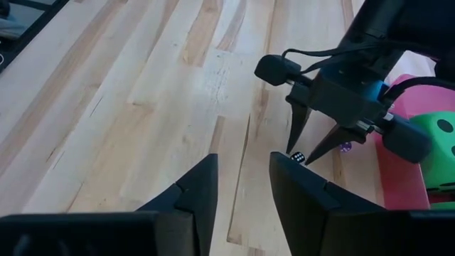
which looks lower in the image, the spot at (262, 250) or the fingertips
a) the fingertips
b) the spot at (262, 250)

b)

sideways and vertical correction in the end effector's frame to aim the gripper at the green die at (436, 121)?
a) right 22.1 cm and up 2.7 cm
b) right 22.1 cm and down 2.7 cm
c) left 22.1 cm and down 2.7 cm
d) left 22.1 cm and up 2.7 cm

b)

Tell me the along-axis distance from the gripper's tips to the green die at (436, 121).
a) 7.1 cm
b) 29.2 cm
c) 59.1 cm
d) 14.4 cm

d)

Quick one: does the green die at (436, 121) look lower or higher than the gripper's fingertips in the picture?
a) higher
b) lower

a)

